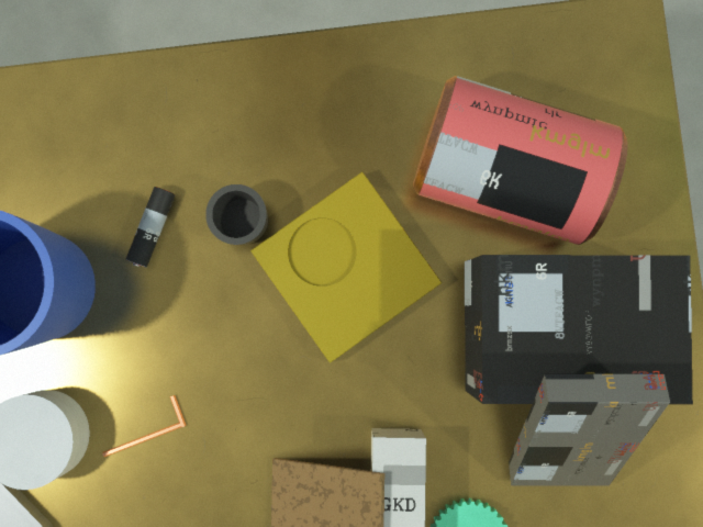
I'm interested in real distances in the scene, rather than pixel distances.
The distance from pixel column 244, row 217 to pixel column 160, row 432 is 0.145 m.
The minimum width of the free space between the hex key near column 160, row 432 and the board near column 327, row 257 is 0.093 m.
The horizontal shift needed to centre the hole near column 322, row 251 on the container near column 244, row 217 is 0.056 m.
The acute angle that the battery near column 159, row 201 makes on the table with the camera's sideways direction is 69 degrees.
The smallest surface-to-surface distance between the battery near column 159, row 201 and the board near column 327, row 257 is 0.059 m.
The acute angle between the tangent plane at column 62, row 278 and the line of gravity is 3 degrees.
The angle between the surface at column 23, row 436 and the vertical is 90 degrees.
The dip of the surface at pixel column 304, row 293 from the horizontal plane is 0 degrees.
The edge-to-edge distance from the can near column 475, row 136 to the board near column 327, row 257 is 0.021 m.
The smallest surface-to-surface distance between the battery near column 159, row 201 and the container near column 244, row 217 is 0.028 m.
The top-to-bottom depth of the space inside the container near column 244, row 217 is 0.027 m.
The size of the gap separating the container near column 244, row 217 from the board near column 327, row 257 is 0.004 m.
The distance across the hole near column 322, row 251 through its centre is 0.043 m.
